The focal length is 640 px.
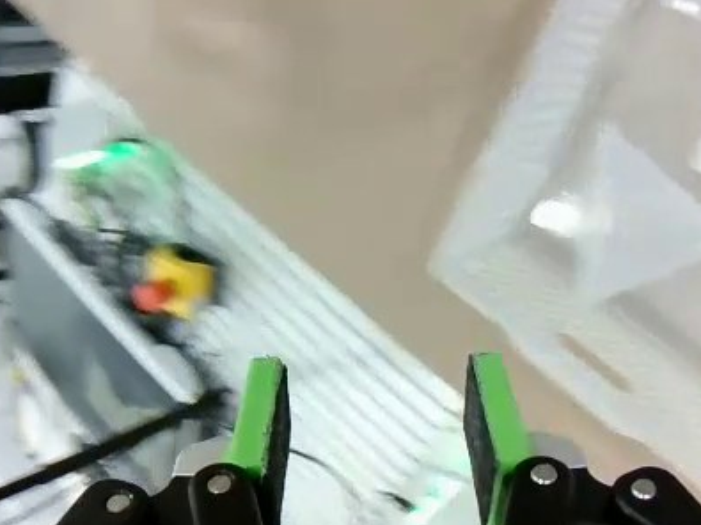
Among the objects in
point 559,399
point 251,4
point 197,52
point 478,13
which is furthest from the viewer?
point 197,52

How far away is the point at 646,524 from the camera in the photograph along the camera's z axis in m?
0.092

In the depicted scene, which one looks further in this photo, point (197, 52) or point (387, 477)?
point (387, 477)

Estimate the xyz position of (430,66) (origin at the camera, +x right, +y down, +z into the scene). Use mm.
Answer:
(55, -135, 428)

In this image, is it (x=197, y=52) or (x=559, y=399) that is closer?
(x=559, y=399)

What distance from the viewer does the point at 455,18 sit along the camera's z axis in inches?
16.01

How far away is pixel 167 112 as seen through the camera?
24.55 inches

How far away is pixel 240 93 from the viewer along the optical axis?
0.551 meters

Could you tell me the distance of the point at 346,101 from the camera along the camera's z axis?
48.1cm

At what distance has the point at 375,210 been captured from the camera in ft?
1.605

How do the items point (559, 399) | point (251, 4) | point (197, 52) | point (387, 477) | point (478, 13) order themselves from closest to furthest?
point (478, 13)
point (559, 399)
point (251, 4)
point (197, 52)
point (387, 477)

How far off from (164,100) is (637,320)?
486mm

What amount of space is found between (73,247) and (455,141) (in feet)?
2.835

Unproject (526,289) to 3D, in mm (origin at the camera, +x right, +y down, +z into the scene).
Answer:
(119, 19, 425)

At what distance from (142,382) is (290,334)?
31.0 centimetres

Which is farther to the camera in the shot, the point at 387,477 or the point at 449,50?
the point at 387,477

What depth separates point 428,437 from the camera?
68.5 centimetres

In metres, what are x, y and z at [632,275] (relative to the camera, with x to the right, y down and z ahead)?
(0.175, 0.009, 0.374)

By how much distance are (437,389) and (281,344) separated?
23.2 centimetres

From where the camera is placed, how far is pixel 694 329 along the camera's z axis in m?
0.354

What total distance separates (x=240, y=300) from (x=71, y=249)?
0.438 meters

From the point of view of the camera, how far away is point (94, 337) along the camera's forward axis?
3.392 ft

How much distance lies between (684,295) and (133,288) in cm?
83.5
